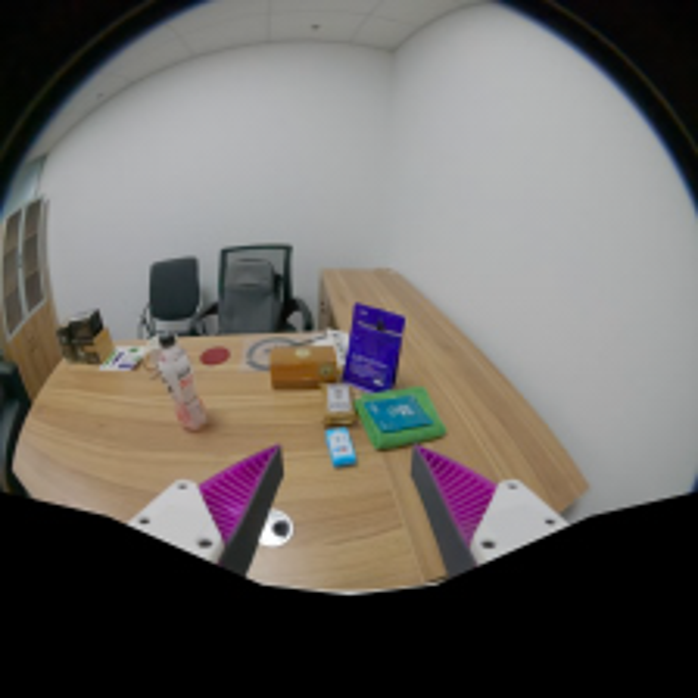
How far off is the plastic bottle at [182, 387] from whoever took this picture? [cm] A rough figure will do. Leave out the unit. 42
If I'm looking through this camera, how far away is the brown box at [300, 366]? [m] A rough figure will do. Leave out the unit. 0.59
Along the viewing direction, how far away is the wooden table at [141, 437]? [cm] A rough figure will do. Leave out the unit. 43
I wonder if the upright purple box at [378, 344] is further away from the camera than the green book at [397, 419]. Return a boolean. True
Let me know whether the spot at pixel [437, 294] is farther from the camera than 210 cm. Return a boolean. False
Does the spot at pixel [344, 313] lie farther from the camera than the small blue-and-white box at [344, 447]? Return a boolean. True
